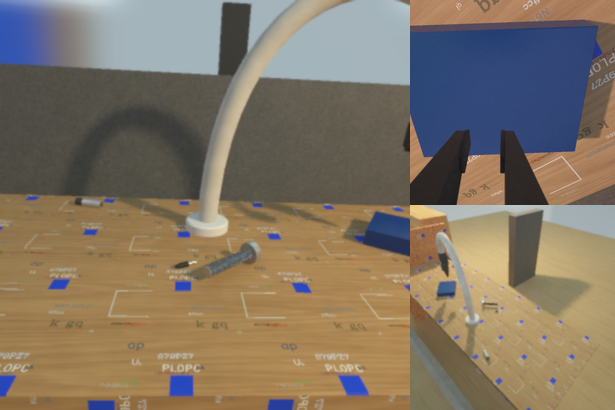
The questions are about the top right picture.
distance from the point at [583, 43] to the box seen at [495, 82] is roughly 0.08 m
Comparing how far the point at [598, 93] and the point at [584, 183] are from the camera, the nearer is the point at [598, 93].
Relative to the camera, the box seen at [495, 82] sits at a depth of 0.18 m.
